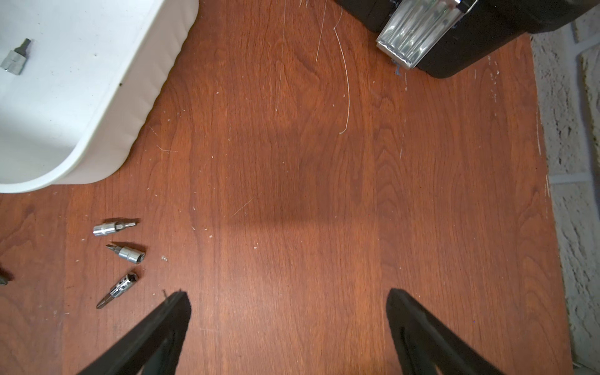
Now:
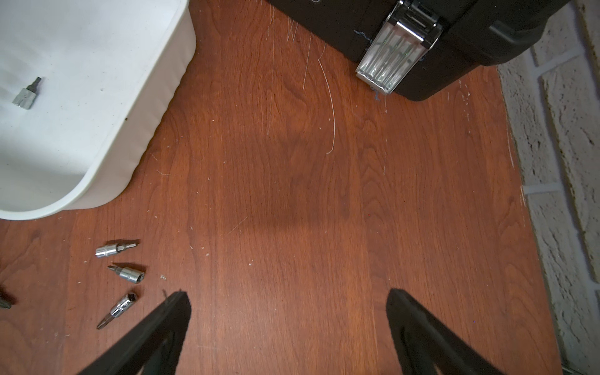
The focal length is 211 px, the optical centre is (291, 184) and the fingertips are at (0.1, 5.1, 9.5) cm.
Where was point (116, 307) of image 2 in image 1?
[115, 288]
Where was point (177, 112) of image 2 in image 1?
[178, 82]
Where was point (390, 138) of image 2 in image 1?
[409, 118]
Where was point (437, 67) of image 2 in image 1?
[470, 37]
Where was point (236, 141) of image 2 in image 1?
[241, 116]
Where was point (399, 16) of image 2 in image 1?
out of view
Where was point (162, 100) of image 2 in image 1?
[162, 68]
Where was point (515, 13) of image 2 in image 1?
out of view
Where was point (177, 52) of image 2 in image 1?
[178, 14]
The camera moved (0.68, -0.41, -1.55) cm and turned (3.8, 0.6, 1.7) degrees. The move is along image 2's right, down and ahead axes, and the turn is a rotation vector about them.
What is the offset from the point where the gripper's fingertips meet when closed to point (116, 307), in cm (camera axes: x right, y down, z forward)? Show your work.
Same point in image 1: (115, 288)
Lens distortion: small
With the camera's turn undone = (115, 288) rotated by (-3.8, -0.6, -1.7) degrees = (108, 313)
Parallax in x = 108 - 116 = -8 px, too small to triangulate
Depth by eye ~ 19.2 cm
Right of the camera ~ -16.0 cm
Down from the camera ~ 10.5 cm
From the fingertips = (right, down, depth) - fingertips = (-16.0, 10.5, 19.2) - (0.1, 5.1, 9.5) = (-16.1, 5.4, 9.7) cm
Would the fingertips close on that exact spot? no
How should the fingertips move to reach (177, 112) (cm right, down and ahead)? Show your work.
Same point in image 1: (178, 82)
Lens distortion: small, but non-square pixels can throw off triangulation
Depth by eye ~ 23.4 cm
Right of the camera ~ -12.6 cm
Down from the camera ~ -7.5 cm
From the fingertips = (right, down, depth) - fingertips = (-12.6, -7.5, 23.4) - (0.1, 5.1, 9.5) = (-12.7, -12.6, 13.9) cm
Would the fingertips close on that exact spot? no
